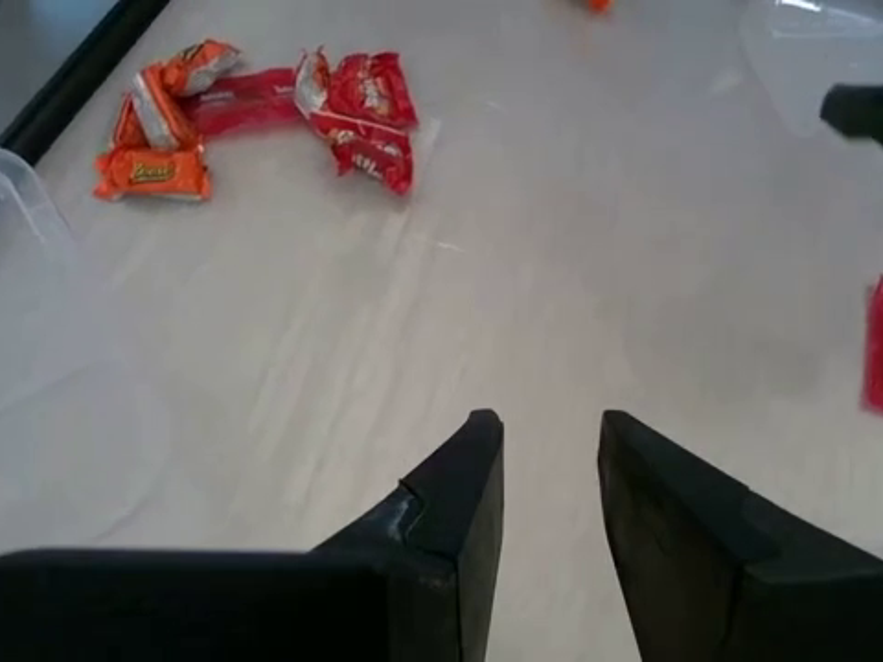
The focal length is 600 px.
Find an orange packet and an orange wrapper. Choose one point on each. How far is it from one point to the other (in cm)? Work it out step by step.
Orange packet: at (137, 171), depth ≈ 41.5 cm
Orange wrapper: at (199, 65), depth ≈ 45.3 cm
Offset in the image plane ≈ 9.6 cm
Depth offset = 45.3 - 41.5 = 3.8 cm
Distance = sqrt(offset in the image plane^2 + depth offset^2) = sqrt(9.6^2 + 3.8^2) = 10.3 cm
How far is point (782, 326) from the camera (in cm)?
43.3
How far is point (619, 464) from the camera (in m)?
0.09
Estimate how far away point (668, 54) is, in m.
0.55
